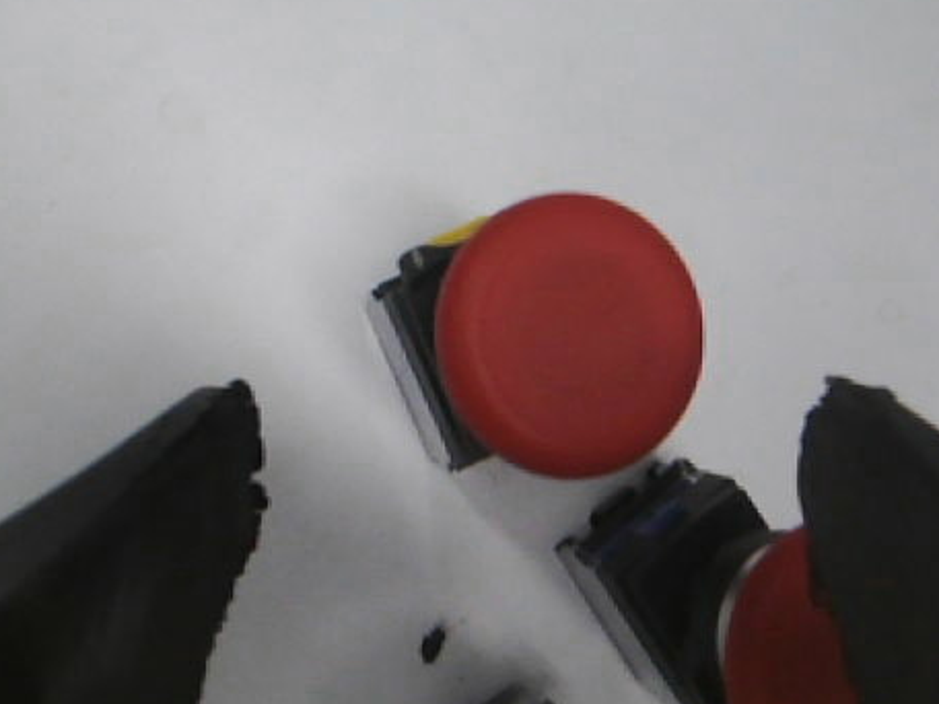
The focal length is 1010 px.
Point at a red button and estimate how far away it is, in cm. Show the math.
Location: (569, 332)
Endpoints: (569, 194), (569, 476)
Size in pixels = 476 − 194 = 282 px
Real size ≈ 3.9 cm
Distance from the camera = focal length × real size / size in pixels = 1010 × 3.9 / 282 = 14.0 cm
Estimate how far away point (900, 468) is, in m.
0.098
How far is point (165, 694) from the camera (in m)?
0.094
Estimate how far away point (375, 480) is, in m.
0.200
